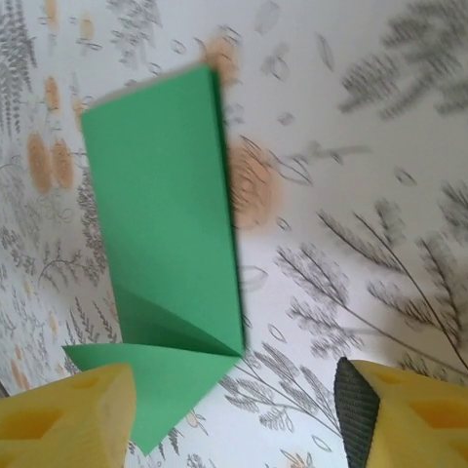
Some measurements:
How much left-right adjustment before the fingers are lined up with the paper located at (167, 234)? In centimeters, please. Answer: left: 2.7
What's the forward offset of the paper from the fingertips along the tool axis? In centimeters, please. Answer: 6.8
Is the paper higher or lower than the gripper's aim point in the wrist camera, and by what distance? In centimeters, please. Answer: up: 0.7
